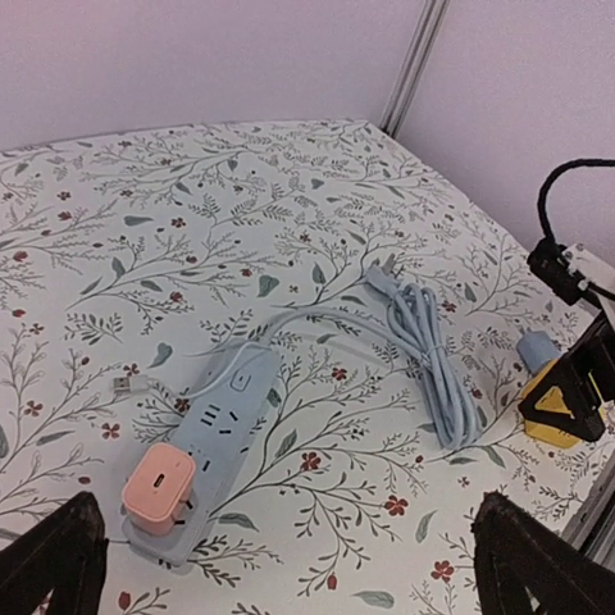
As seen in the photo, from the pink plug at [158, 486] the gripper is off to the right.
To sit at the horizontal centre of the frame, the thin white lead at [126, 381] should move right.
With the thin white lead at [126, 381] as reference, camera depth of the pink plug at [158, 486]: closer.
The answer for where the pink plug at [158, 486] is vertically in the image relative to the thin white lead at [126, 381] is down.
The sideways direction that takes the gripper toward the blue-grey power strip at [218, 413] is left.
